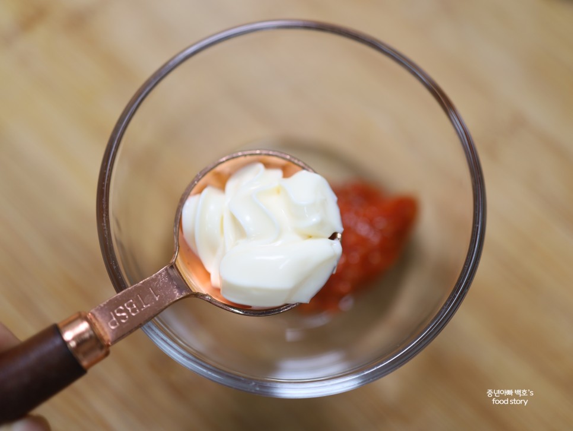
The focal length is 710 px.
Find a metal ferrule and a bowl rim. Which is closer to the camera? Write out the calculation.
Metal ferrule: pixel (83, 340), depth ≈ 17.8 cm
Bowl rim: pixel (348, 376), depth ≈ 21.7 cm
Comparison: 17.8 < 21.7
Answer: metal ferrule
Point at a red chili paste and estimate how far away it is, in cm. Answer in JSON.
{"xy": [365, 240], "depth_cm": 25.2}
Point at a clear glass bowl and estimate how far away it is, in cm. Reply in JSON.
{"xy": [331, 136], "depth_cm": 26.4}
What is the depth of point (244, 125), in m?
0.258
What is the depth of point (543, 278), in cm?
25.4
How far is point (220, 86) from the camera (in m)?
0.253
